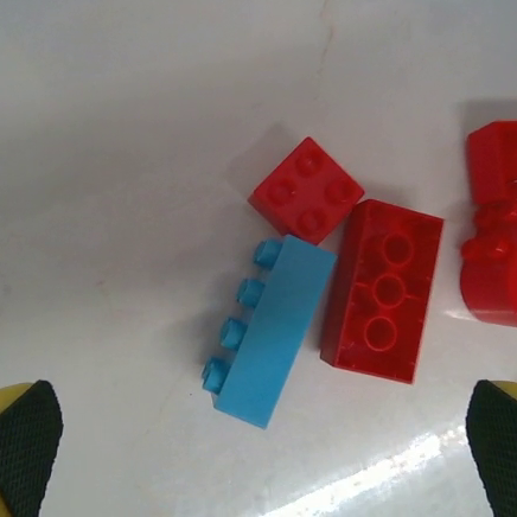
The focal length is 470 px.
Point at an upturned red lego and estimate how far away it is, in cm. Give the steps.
Location: (384, 289)
Opposite edges: (363, 372), (396, 207)
Apparent size = √((396 − 363)² + (372 − 207)²) = 168 px
Real size ≈ 6.3 cm
Depth = focal length × real size ÷ apparent size = 470 × 6.3 ÷ 168 = 17.6 cm
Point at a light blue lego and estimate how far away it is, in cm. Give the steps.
Location: (272, 330)
Opposite edges: (228, 414), (302, 241)
Apparent size = √((302 − 228)² + (414 − 241)²) = 188 px
Real size ≈ 6.3 cm
Depth = focal length × real size ÷ apparent size = 470 × 6.3 ÷ 188 = 15.8 cm
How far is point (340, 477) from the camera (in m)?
0.187
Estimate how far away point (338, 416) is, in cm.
18.9
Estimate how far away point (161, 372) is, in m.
0.181
